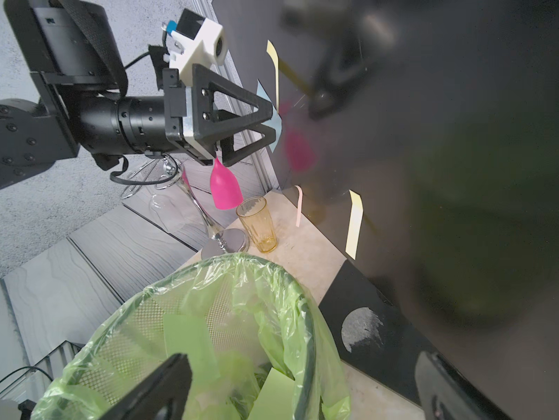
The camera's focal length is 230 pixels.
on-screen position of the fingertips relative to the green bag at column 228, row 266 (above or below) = Below.
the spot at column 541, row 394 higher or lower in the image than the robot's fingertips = Lower.
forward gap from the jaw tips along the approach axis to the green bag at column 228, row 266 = 16.6 centimetres.
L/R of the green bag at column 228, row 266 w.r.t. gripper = Left.
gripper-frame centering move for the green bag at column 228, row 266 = Left 9.5 centimetres, then down 8.6 centimetres.
